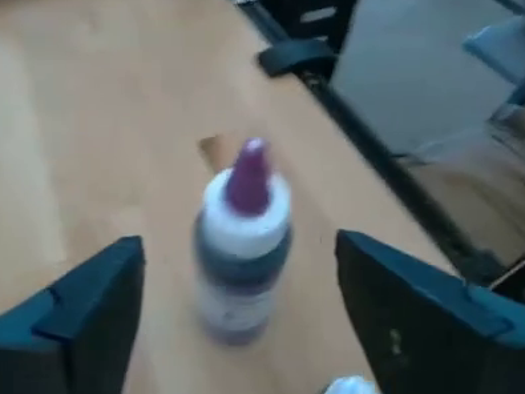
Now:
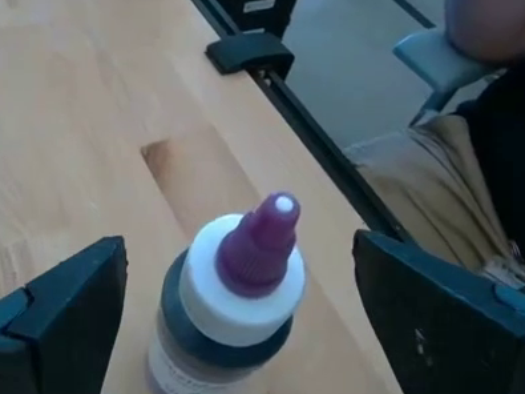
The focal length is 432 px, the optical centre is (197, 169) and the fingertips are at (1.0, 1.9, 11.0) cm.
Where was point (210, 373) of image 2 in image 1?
[236, 282]
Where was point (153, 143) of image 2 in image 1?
[207, 137]
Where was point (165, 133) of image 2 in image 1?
[217, 130]
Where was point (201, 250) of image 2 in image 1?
[212, 191]
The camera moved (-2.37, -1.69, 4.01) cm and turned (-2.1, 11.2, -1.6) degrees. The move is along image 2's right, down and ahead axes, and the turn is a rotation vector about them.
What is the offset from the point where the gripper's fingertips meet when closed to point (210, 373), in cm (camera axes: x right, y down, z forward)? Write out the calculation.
Match in image 1: (236, 282)
Lens distortion: small
Corrected for the turn = (236, 282) rotated by (2.1, -11.2, 1.6) degrees = (148, 265)
Parallax in y = 265 - 373 = -108 px
Pixels from centre = 265 - 169 = 96 px
Depth = (focal length * move down - pixels from centre * move ahead) / parallax = (432 * (-1.69) - 96 * 4.01) / (-108) = (-730.08 - 384.96) / (-108) = -1115.04 / (-108) = 10.3 cm
Right of the camera = (x - centre x) * depth / focal length = (210 - 197) * 10.3 / 432 = 0.3 cm
Down from the camera = (y - centre y) * depth / focal length = (373 - 169) * 10.3 / 432 = 4.9 cm
Offset = (right, down, depth) - fingertips = (0.3, 4.9, 10.3) - (1.0, 1.9, 11.0) = (-0.7, 3.0, -0.7) cm
Between the fingers? no
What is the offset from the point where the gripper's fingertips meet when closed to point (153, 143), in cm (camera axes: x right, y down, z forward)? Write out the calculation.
Match in image 1: (207, 137)
Lens distortion: small
Corrected for the turn = (207, 137) rotated by (2.1, -11.2, 1.6) degrees = (123, 119)
Parallax in x = 123 - 153 = -30 px
Pixels from centre = 123 - 197 = -74 px
Depth = (focal length * move right - pixels from centre * move ahead) / parallax = (432 * (-2.37) - (-74) * 4.01) / (-30) = (-1023.84 - (-296.74)) / (-30) = -727.1 / (-30) = 24.2 cm
Right of the camera = (x - centre x) * depth / focal length = (153 - 197) * 24.2 / 432 = -2.5 cm
Down from the camera = (y - centre y) * depth / focal length = (143 - 169) * 24.2 / 432 = -1.5 cm
Offset = (right, down, depth) - fingertips = (-2.5, -1.5, 24.2) - (1.0, 1.9, 11.0) = (-3.5, -3.4, 13.2) cm
Between the fingers? no
